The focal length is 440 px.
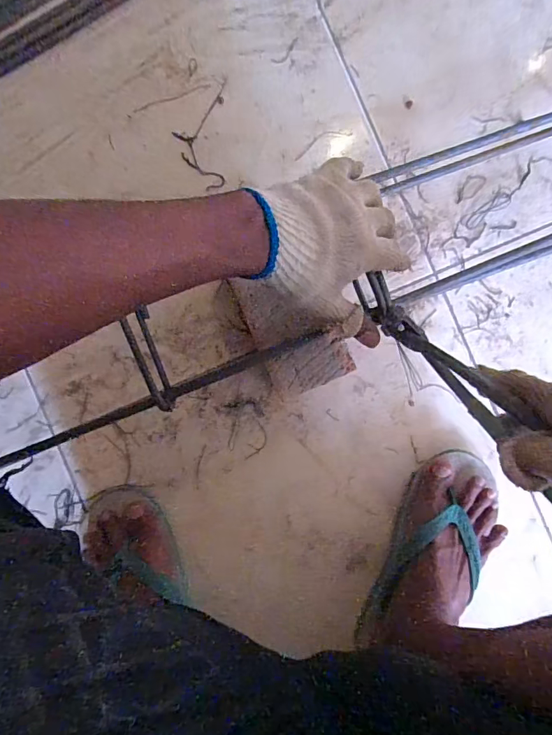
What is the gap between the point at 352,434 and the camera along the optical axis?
1.773 feet

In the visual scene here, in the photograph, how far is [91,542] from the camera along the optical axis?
0.507m

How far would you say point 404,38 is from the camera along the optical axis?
53.1 centimetres

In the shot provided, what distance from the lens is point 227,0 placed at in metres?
0.521

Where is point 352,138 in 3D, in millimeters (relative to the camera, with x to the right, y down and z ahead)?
(93, -276, 532)

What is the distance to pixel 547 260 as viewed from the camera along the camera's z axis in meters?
0.533

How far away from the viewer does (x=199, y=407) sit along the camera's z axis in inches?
21.08

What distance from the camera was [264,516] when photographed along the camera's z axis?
21.02 inches

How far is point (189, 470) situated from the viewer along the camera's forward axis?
20.91 inches

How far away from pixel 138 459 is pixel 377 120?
0.502 m

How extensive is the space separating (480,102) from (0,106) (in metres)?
0.578

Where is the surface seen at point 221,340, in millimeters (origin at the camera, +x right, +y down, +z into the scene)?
(-66, -33, 535)

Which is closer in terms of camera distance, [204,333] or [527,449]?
[527,449]

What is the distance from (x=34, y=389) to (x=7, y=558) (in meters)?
0.401

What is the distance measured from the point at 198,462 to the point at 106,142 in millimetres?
402

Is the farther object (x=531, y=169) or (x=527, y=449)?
(x=531, y=169)

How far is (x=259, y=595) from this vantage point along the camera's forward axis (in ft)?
1.698

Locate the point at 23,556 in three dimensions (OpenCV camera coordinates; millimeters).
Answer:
(-106, 80, 186)

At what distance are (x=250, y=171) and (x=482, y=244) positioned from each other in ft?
0.968

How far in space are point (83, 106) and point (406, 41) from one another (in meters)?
0.397
